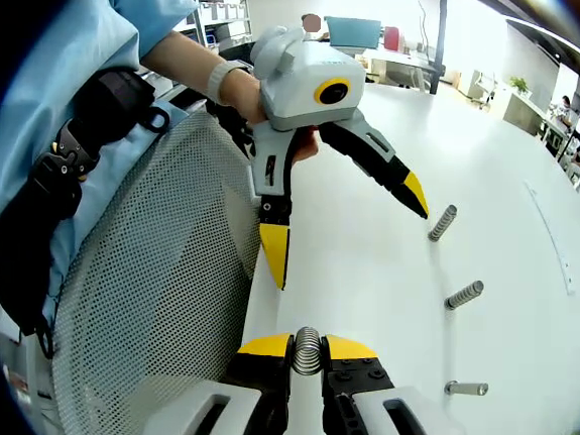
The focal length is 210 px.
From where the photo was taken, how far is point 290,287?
0.217m

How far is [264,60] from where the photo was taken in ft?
0.383

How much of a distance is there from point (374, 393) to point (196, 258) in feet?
0.714

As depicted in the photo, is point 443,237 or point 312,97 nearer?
point 312,97

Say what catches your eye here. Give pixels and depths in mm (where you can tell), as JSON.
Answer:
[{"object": "mesh chair", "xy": [151, 310]}, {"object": "spring", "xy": [307, 351], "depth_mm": 92}]

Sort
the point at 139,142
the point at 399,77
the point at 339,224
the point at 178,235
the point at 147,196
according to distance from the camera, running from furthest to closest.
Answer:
the point at 399,77, the point at 339,224, the point at 178,235, the point at 147,196, the point at 139,142

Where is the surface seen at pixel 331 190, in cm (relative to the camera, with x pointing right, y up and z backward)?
(5.7, 3.8, -29.4)

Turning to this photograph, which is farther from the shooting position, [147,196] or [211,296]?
[211,296]

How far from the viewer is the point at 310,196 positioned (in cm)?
29.1

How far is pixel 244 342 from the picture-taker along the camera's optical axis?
185mm

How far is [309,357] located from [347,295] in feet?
0.410

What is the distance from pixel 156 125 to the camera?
180 mm

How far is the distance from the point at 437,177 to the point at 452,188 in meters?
0.032

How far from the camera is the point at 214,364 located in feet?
0.634

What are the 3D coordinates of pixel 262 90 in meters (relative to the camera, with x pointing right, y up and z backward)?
(-0.023, 0.101, -0.148)

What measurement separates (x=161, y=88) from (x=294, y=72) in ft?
5.732

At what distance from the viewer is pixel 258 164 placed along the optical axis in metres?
0.164

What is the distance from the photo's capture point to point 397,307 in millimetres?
187
